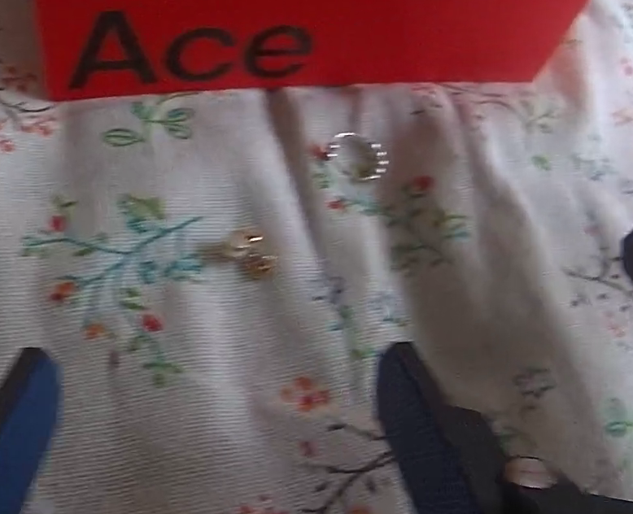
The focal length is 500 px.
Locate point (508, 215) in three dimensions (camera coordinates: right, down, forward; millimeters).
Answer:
(59, -11, 177)

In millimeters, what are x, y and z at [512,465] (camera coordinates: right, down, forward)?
(30, 31, 82)

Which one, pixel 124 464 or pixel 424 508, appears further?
pixel 124 464

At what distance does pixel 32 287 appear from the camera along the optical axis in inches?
5.21

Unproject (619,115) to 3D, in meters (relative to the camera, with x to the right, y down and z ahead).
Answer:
(0.130, -0.055, 0.225)

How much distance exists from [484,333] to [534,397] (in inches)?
0.90

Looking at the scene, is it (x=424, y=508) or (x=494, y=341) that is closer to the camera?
(x=424, y=508)

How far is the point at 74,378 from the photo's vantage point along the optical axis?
4.98 inches

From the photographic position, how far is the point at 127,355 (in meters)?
0.13

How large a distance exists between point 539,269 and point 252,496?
0.338 feet

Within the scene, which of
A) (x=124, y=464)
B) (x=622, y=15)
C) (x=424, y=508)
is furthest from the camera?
(x=622, y=15)

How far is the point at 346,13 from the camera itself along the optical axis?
0.530 ft

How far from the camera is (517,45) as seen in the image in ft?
0.64

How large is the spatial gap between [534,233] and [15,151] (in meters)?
0.15

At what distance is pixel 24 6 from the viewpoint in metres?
0.17

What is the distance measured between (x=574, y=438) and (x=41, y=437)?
0.415ft

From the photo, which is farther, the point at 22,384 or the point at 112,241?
the point at 112,241

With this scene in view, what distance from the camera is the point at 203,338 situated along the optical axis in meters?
0.14

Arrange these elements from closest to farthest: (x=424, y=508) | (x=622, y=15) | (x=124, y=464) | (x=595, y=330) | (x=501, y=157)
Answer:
(x=424, y=508) < (x=124, y=464) < (x=595, y=330) < (x=501, y=157) < (x=622, y=15)

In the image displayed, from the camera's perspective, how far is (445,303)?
0.16m

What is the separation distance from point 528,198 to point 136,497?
142 mm

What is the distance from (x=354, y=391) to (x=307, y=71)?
98mm

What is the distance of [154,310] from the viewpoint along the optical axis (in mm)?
140
